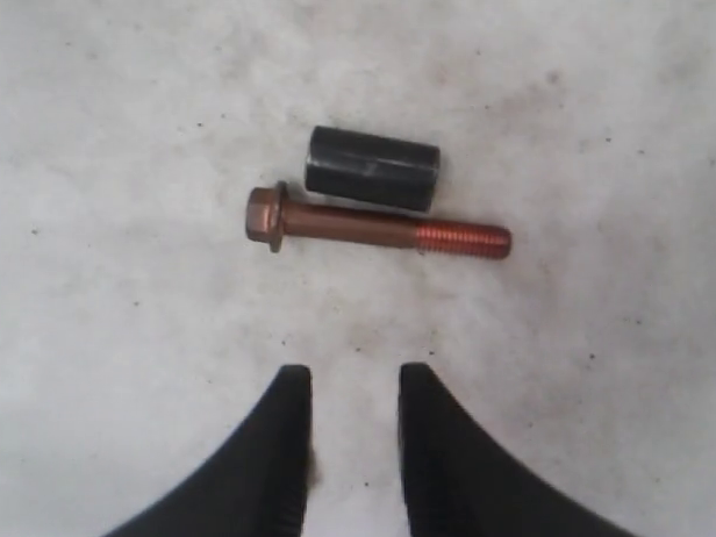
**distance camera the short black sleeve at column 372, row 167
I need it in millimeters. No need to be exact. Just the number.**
147

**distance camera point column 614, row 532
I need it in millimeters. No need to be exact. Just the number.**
65

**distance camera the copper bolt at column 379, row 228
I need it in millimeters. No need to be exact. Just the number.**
157

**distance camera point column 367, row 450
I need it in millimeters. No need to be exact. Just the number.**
205

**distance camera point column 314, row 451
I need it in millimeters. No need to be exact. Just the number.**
208

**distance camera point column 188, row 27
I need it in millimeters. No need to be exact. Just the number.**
148

